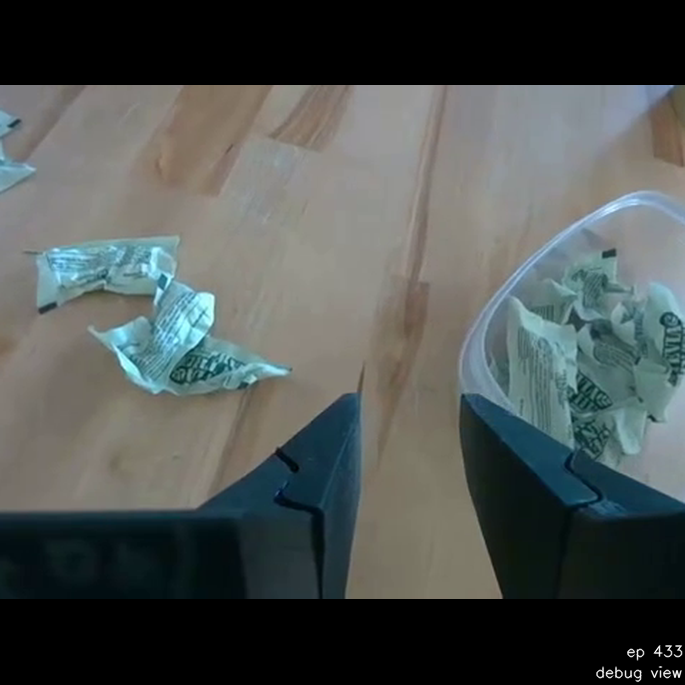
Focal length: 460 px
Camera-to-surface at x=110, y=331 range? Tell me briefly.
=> About 0.17 m.
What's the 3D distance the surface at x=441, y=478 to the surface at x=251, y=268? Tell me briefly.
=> Somewhere around 0.12 m.
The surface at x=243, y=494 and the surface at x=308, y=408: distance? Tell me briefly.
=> roughly 0.12 m
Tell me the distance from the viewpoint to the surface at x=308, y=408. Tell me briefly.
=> About 0.19 m from the camera.
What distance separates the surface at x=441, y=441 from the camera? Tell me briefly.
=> 0.19 m, roughly.
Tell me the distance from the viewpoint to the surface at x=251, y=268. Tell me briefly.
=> Around 0.21 m.
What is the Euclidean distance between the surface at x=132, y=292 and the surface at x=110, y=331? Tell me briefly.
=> About 0.03 m, straight-line.
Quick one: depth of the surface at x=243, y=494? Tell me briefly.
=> It's about 0.06 m away.
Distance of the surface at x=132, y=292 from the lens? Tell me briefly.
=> Approximately 0.20 m.
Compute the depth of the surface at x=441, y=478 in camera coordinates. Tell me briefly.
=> Roughly 0.18 m from the viewpoint.
